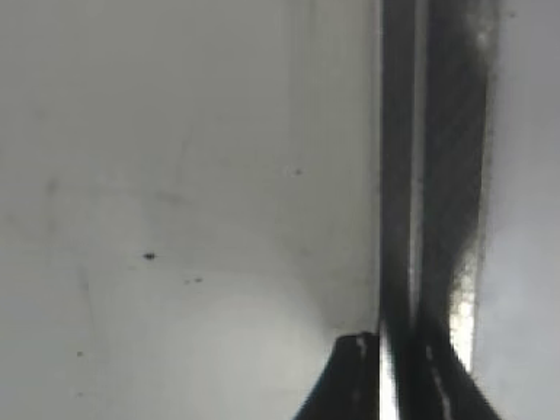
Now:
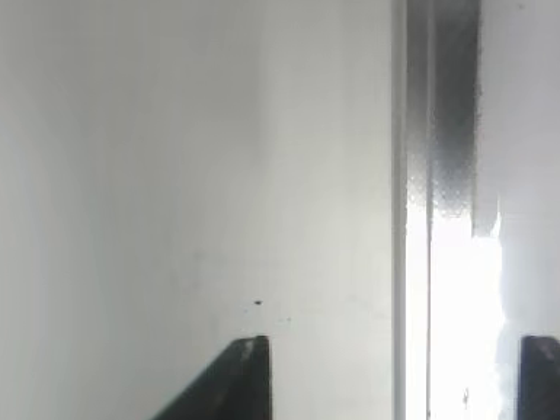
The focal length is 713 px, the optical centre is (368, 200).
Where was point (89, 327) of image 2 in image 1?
out of view
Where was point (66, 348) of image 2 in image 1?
out of view
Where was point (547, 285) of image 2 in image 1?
out of view
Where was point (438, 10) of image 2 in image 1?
out of view
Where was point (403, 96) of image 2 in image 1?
out of view
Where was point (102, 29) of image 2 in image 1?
out of view
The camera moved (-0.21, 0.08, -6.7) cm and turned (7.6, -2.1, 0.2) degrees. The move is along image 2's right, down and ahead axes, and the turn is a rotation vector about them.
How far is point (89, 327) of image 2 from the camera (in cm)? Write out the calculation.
Same point in image 1: out of view, so can't triangulate
Estimated depth ≈ 18.4 cm
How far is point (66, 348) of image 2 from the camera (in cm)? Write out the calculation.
Same point in image 1: out of view, so can't triangulate
Estimated depth ≈ 18.6 cm
